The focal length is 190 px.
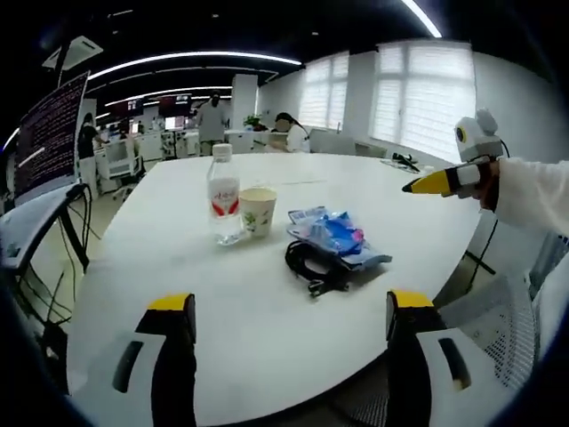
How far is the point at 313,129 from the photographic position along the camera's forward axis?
2.708 metres

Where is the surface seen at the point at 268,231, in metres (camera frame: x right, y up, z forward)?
(-0.043, -0.039, 0.377)

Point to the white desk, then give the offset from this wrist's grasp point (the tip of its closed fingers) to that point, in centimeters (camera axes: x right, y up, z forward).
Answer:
(266,302), offset (-3.0, -7.3, 11.1)

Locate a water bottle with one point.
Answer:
[222, 195]

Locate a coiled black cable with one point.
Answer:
(313, 264)

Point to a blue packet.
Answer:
(337, 235)

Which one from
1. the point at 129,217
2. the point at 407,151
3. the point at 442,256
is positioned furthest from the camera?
the point at 407,151

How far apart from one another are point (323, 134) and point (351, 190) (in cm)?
204.4

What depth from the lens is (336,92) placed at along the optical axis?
3346mm

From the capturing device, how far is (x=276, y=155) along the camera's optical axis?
116.4 cm

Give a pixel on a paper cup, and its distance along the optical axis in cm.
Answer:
(259, 211), 33.6 cm

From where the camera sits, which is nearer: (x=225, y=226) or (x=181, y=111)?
(x=225, y=226)

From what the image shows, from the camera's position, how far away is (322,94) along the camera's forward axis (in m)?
3.765

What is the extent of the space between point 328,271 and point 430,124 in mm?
2734

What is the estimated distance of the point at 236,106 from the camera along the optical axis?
5499mm

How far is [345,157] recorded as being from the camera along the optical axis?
4.532 feet

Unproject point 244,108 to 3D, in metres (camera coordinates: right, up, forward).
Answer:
(-1.576, 3.612, 5.671)

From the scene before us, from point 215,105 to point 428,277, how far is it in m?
3.179

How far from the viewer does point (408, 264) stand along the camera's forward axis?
32.0cm

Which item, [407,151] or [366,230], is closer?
[366,230]

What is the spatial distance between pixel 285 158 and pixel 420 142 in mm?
2212

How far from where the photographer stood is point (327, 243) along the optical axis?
11.10 inches
